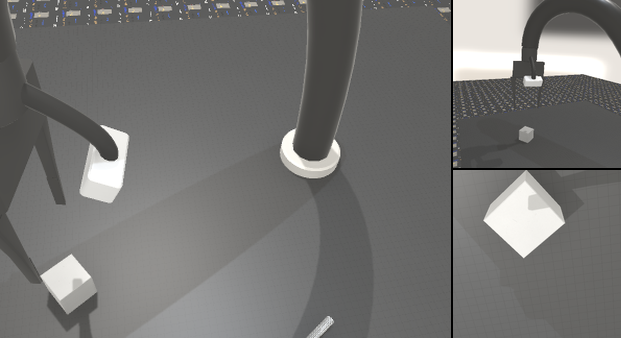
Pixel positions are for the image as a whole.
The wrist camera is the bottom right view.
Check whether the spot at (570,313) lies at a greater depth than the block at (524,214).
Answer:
Yep.
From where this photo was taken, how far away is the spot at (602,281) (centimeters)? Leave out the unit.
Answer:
27.4
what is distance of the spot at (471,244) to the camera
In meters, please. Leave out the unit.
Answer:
0.256
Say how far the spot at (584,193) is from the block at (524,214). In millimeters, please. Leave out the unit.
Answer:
62
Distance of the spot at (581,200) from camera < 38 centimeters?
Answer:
Yep.
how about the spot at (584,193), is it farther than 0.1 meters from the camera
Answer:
Yep.
